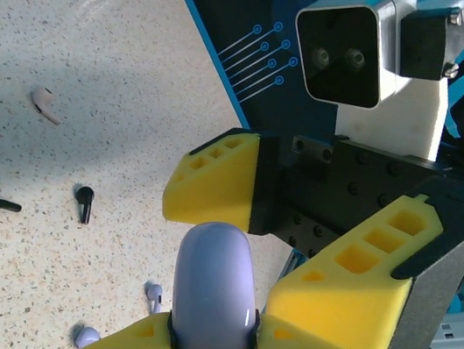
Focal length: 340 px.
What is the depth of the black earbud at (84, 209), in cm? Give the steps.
Actual size ≈ 3.2 cm
Edges: (84, 187), (84, 224)
Apparent size = 224 - 187 = 37 px
Distance from the camera = focal length · actual size / apparent size = 340 · 3.2 / 37 = 29.4 cm
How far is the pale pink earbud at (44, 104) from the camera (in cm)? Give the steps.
Actual size ≈ 2.6 cm
Edges: (40, 87), (48, 118)
Apparent size = √((48 - 40)² + (118 - 87)²) = 32 px
Distance from the camera = focal length · actual size / apparent size = 340 · 2.6 / 32 = 27.6 cm
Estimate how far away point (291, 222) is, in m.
0.200
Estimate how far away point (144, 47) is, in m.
0.472
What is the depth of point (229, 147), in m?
0.191
